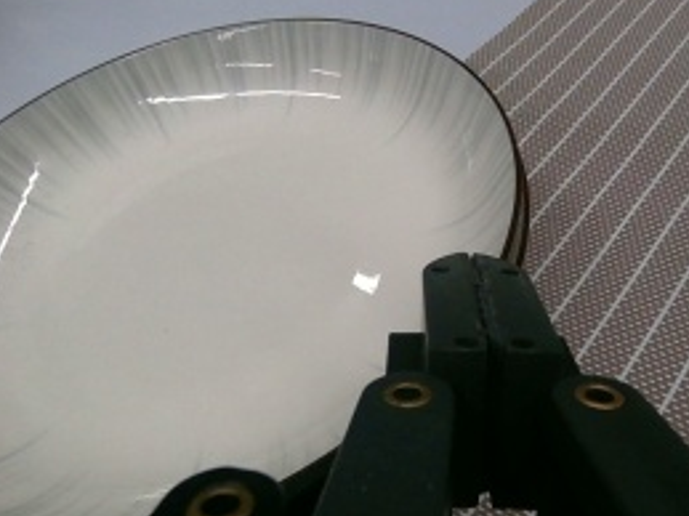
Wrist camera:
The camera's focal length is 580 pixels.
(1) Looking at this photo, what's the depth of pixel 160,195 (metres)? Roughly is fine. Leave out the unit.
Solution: 0.23
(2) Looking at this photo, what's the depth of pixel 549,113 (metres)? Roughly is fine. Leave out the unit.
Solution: 0.22
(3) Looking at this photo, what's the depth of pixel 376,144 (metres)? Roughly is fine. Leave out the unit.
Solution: 0.21
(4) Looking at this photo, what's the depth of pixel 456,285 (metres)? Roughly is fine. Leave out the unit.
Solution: 0.10
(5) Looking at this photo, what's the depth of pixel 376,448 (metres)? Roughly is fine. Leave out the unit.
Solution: 0.06
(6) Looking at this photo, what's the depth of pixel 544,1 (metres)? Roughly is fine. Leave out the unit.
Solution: 0.28
